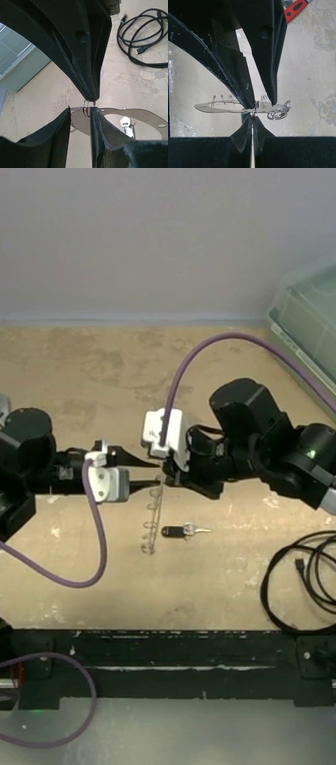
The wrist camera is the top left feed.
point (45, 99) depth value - 54.0 centimetres.
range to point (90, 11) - 11.2 centimetres.
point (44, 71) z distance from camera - 61.6 centimetres.
